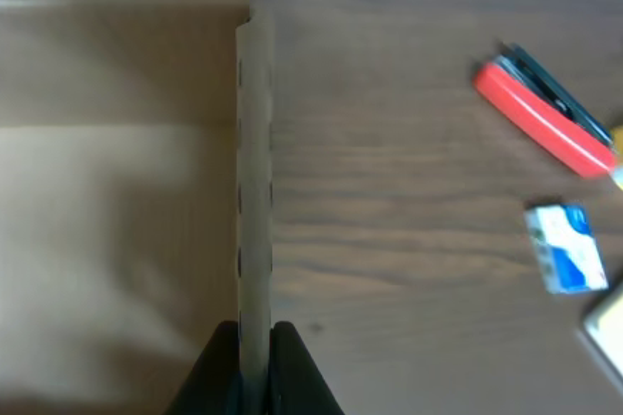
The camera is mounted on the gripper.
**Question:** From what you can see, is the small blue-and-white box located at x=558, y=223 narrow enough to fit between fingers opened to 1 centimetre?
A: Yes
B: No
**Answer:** B: No

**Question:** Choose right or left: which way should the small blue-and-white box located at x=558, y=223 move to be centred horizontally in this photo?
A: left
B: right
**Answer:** A: left

